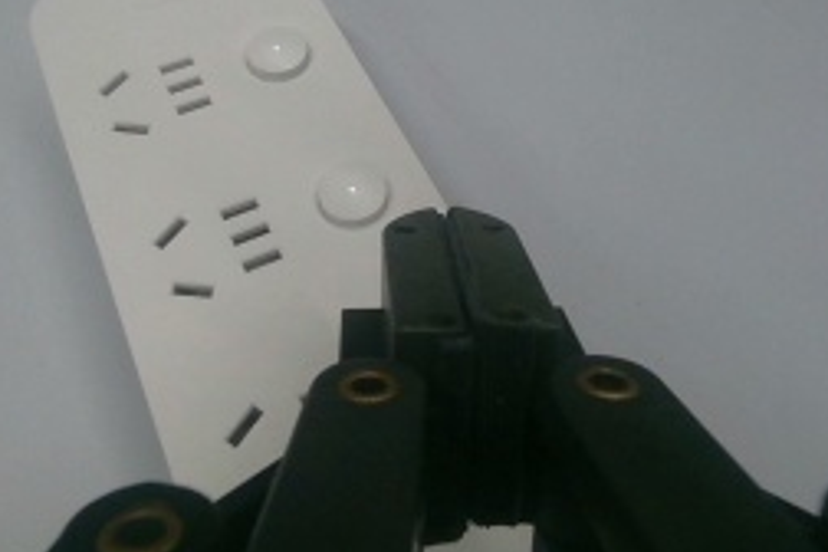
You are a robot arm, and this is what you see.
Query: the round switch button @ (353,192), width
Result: Approx. 0.5 in
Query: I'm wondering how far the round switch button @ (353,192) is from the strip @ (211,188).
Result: Approx. 1.1 in
